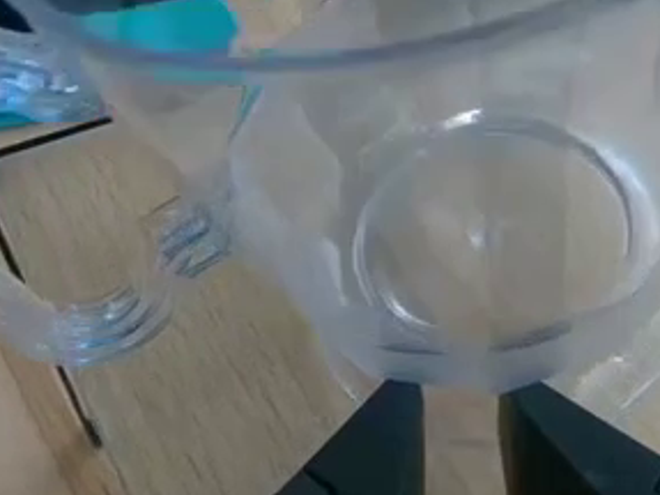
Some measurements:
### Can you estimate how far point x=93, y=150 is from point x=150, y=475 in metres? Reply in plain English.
Looks like 0.148 metres.

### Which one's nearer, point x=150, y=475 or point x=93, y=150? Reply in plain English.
Point x=93, y=150 is in front.

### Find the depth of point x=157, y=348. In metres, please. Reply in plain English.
Maybe 0.288 metres.

